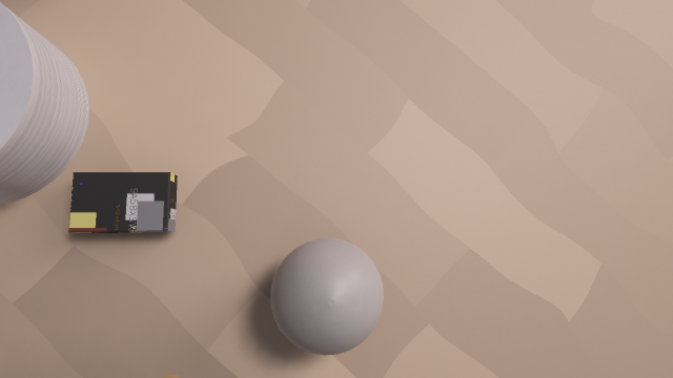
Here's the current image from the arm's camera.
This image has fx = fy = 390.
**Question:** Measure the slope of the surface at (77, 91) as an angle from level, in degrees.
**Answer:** 90

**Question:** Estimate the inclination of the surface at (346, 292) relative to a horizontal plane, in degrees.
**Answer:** 16

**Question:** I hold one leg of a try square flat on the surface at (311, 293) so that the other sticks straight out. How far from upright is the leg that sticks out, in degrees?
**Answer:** 21

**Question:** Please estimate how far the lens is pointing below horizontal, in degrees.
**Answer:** 80

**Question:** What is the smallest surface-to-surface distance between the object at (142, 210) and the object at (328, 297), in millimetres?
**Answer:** 64

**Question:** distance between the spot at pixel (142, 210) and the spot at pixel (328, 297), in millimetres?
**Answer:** 114

